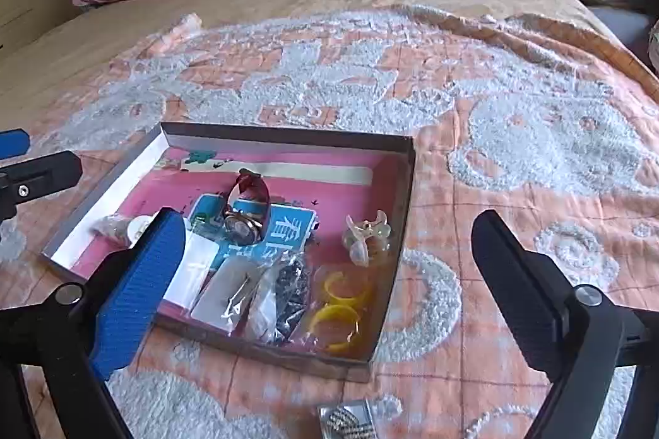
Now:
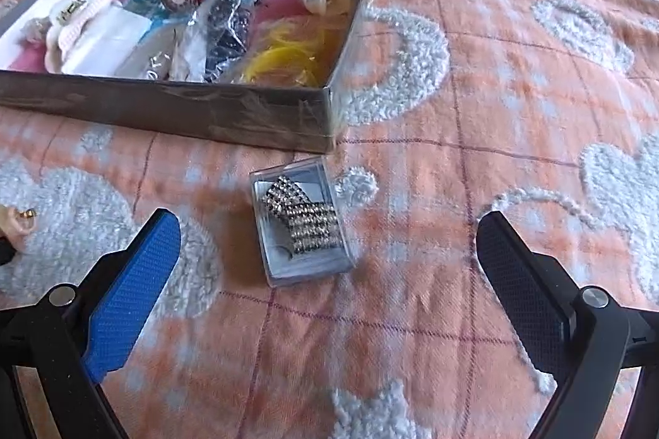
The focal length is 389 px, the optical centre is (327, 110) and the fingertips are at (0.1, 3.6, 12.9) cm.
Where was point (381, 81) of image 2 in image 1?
[409, 326]
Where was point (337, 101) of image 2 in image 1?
[376, 350]
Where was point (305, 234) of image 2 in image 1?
out of view
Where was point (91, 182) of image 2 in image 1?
[185, 385]
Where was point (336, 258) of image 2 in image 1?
out of view
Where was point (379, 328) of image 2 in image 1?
out of view
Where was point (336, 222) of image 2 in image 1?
[373, 435]
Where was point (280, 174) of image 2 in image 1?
[337, 405]
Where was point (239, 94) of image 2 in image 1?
[307, 358]
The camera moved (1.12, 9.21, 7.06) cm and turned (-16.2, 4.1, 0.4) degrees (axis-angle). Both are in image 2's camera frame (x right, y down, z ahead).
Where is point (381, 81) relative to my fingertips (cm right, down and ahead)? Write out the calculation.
Same point in image 1: (409, 326)
Lens distortion: too large to triangulate
Depth by eye ≈ 19.9 cm
Right of the camera = (x − centre x) × depth ÷ focal length = (381 − 327) × 19.9 ÷ 389 = 2.8 cm
Down from the camera = (y − centre y) × depth ÷ focal length = (81 − 110) × 19.9 ÷ 389 = -1.5 cm
From the fingertips = (right, down, depth) − fingertips = (2.8, -1.5, 19.9) − (0.1, 3.6, 12.9) = (2.7, -5.1, 7.0) cm
Would closing now pinch that exact spot? no
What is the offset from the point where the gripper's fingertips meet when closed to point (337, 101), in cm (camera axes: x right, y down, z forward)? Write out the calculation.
Same point in image 1: (376, 350)
Lens distortion: too large to triangulate
Depth by eye ≈ 16.4 cm
Right of the camera = (x − centre x) × depth ÷ focal length = (337 − 327) × 16.4 ÷ 389 = 0.4 cm
Down from the camera = (y − centre y) × depth ÷ focal length = (101 − 110) × 16.4 ÷ 389 = -0.4 cm
From the fingertips = (right, down, depth) − fingertips = (0.4, -0.4, 16.4) − (0.1, 3.6, 12.9) = (0.3, -4.0, 3.5) cm
Would closing now pinch that exact spot? no
